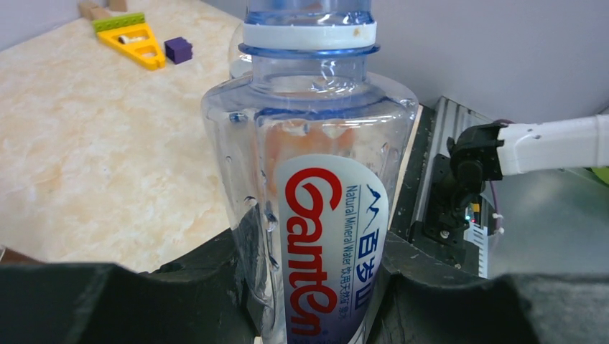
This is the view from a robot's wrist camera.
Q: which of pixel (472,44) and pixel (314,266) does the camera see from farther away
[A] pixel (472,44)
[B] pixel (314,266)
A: [A]
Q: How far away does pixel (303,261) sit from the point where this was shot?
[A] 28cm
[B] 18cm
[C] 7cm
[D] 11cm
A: [C]
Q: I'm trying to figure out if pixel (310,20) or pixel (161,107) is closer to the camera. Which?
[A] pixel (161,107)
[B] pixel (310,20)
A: [B]
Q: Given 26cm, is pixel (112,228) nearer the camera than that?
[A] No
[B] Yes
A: [A]
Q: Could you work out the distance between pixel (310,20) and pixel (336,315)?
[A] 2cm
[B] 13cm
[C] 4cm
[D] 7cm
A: [D]
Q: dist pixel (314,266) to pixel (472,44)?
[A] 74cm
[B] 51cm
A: [A]
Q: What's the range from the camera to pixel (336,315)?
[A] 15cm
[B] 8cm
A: [B]
